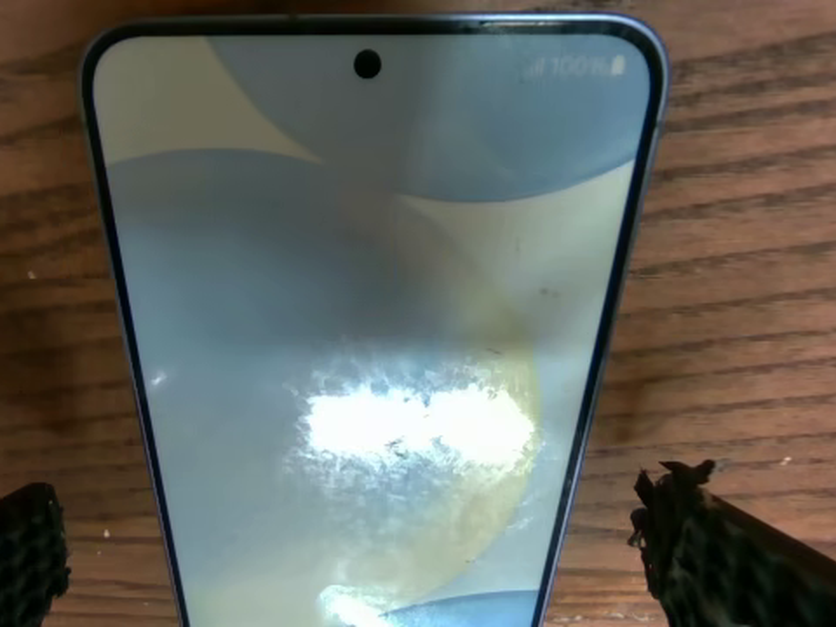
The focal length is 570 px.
(1) Could you work out the full three-part move from my fingertips to the phone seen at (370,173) in inches? Roughly is fine.
Solution: right: 0 in, up: 2 in, forward: 0 in
